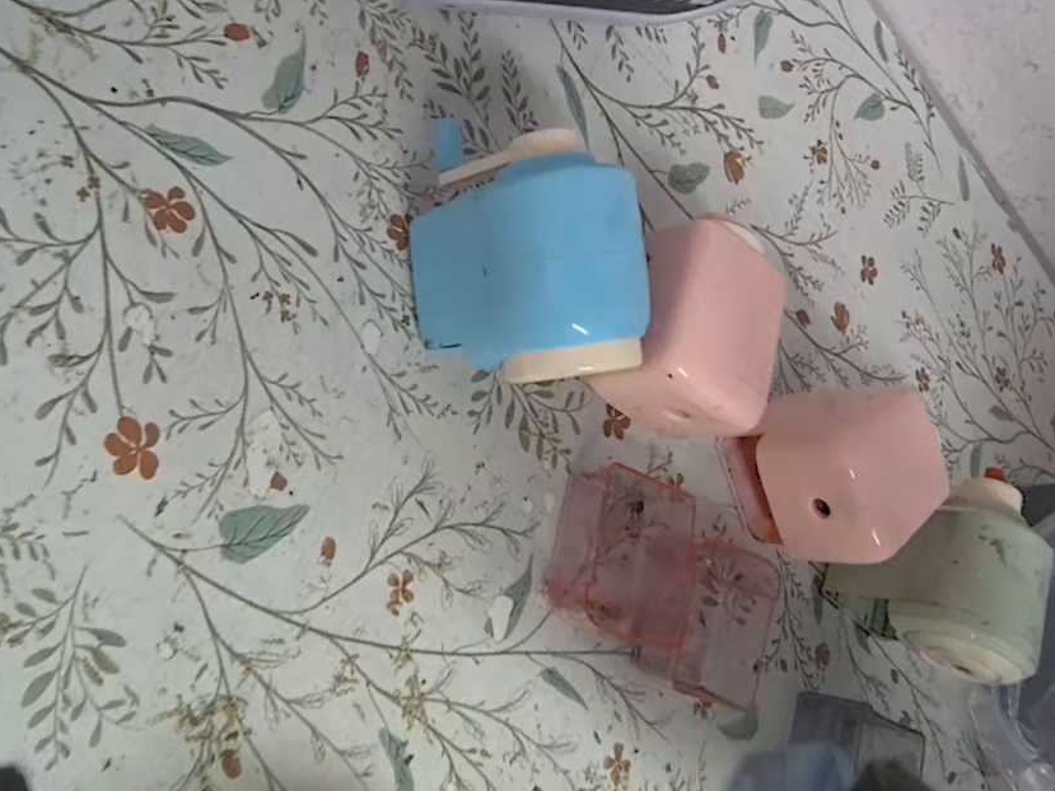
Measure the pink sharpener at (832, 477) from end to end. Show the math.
Actual size ≈ 9.1 cm
Endpoints: (735, 498), (942, 454)
Size in pixels = √((942 - 735)² + (498 - 454)²) = 212 px
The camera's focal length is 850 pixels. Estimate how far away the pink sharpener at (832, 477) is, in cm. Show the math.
Depth = focal length · actual size / size in pixels = 850 · 9.1 / 212 = 36.5 cm
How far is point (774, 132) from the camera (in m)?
0.439
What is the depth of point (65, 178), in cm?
27.2
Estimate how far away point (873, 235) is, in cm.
47.1
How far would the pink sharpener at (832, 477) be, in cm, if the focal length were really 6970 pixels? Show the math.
Depth = focal length · actual size / size in pixels = 6970 · 9.1 / 212 = 299.2 cm
